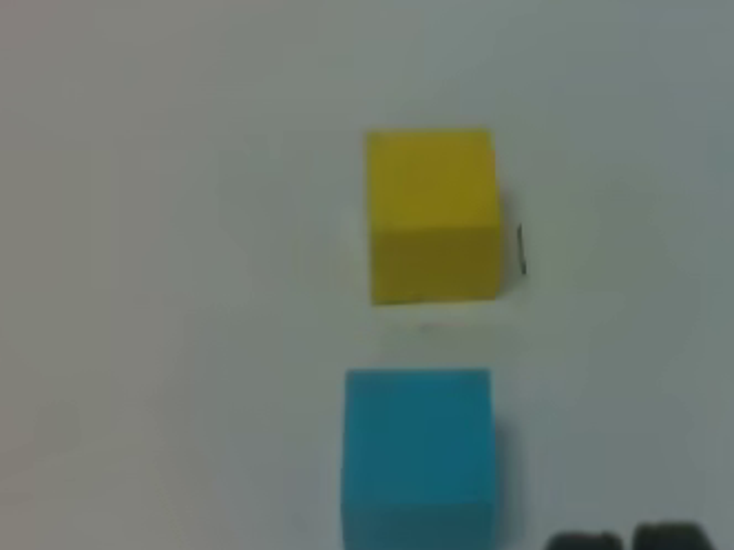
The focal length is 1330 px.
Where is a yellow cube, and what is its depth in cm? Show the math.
Position in the image: (436, 210)
Opposite edges: (431, 132), (438, 302)
Apparent size = √((438 − 431)² + (302 − 132)²) = 170 px
Physical size ≈ 5.2 cm
Distance from the camera = focal length × physical size / apparent size = 1330 × 5.2 / 170 = 40.7 cm
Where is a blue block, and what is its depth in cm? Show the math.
Position in the image: (421, 438)
Opposite edges: (343, 469), (496, 469)
Apparent size = 496 − 343 = 153 px
Physical size ≈ 3.9 cm
Distance from the camera = focal length × physical size / apparent size = 1330 × 3.9 / 153 = 33.9 cm
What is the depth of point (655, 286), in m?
0.42
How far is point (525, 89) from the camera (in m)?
0.48
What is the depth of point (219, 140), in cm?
44.8
